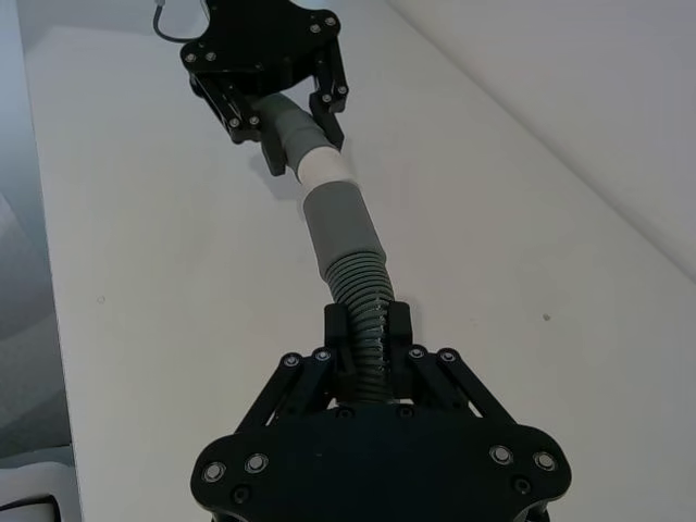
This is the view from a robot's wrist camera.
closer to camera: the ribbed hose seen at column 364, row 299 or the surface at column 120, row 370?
the ribbed hose seen at column 364, row 299

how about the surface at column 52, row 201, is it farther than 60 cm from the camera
no

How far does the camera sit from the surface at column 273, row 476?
10.2 cm

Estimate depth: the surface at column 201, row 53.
21.9 cm

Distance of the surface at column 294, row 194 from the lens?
37.3 cm

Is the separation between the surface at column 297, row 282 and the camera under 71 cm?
yes

